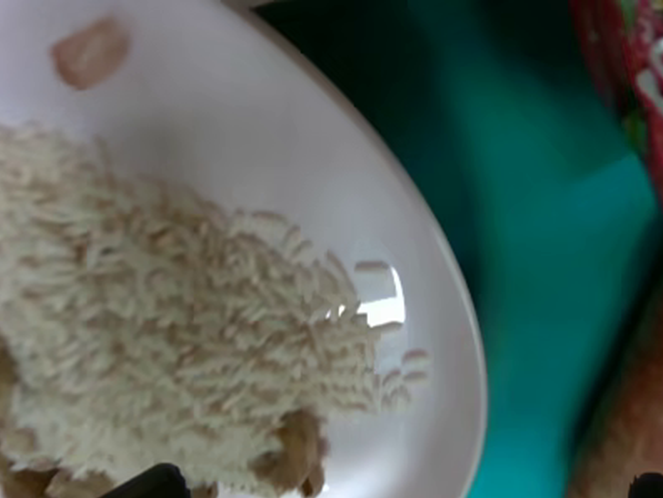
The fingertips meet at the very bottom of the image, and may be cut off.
end-effector offset to the white plate at <219, 116> - 1.3 inches left, 2.4 inches up, 1.2 inches forward
